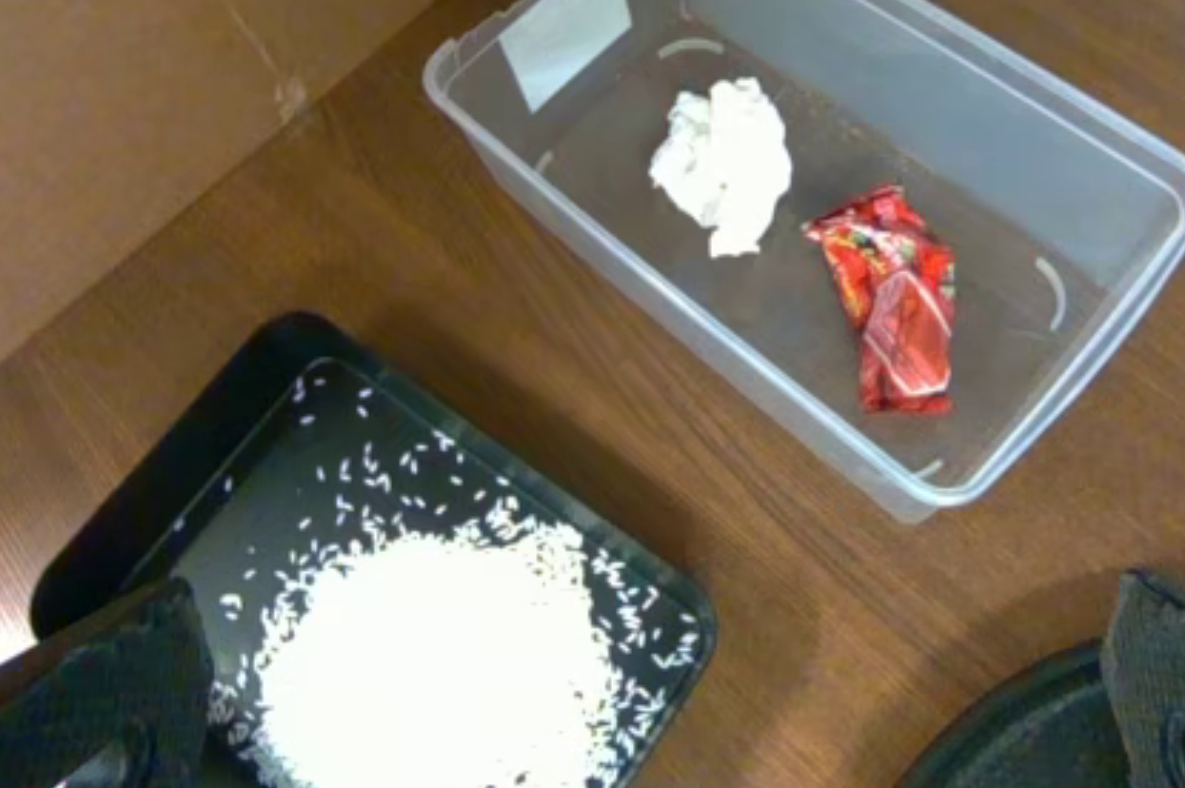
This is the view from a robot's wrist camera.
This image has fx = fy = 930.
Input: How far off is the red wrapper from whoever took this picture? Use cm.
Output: 44.2 cm
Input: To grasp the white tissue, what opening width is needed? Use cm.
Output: 7.5 cm
